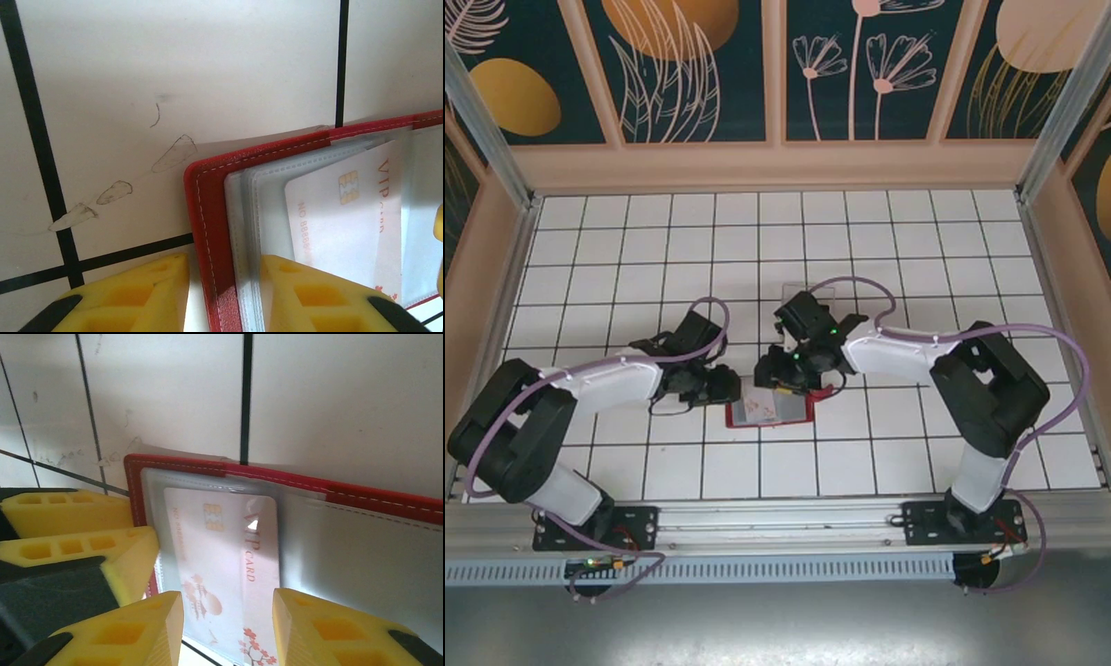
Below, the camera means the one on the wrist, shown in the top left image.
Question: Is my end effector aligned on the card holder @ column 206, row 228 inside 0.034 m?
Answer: Yes

